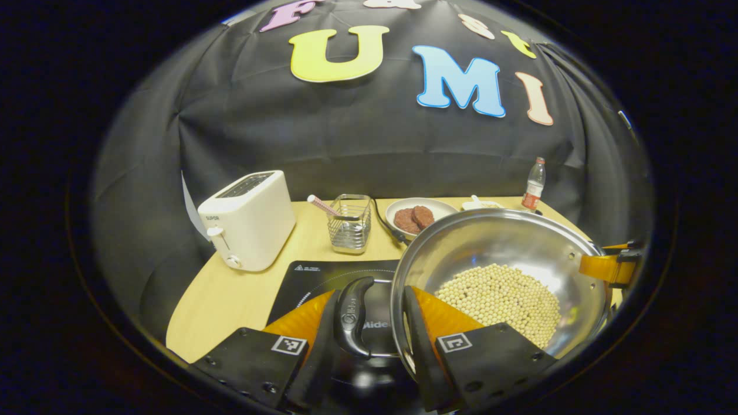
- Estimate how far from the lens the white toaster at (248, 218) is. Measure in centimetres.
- 28.6 centimetres
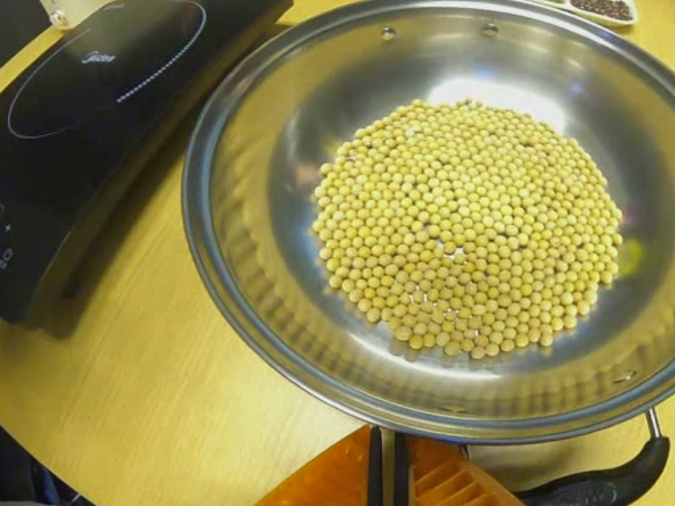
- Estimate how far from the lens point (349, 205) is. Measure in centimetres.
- 21.5 centimetres
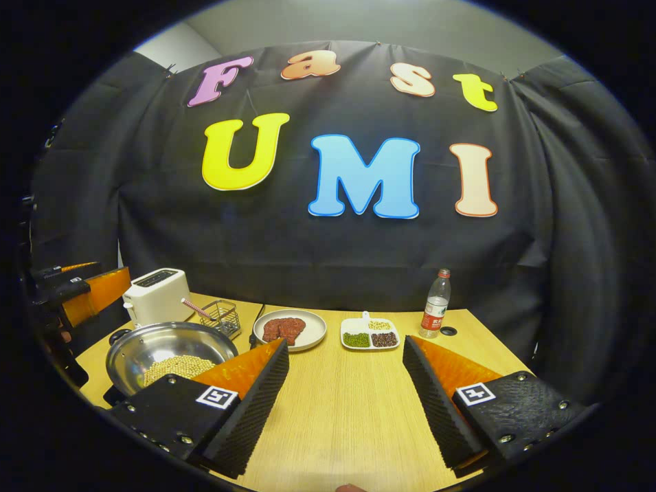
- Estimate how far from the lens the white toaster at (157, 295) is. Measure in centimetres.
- 45.9 centimetres
